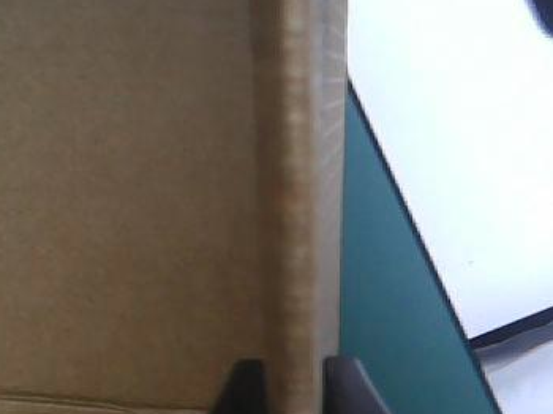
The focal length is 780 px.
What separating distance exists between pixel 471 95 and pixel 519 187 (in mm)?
38

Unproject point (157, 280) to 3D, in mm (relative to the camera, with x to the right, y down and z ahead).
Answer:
(-29, 18, 187)

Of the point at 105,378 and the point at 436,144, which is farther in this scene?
the point at 436,144

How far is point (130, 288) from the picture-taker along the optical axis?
0.189 m

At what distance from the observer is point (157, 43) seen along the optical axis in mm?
174

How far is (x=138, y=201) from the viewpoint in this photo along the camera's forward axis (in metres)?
0.183

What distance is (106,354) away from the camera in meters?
0.195

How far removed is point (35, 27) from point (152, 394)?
0.092 m

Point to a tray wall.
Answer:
(300, 154)

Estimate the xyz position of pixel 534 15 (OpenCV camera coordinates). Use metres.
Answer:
(0.098, -0.073, 0.296)

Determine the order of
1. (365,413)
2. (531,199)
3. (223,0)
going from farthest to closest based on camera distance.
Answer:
(531,199), (223,0), (365,413)

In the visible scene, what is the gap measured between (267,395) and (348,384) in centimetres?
1.2

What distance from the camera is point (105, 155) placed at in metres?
0.181

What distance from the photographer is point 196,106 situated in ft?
0.579

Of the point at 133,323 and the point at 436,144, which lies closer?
the point at 133,323

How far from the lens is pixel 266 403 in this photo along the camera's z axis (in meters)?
0.101

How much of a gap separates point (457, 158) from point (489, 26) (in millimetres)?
52

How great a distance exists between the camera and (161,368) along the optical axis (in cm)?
19.4
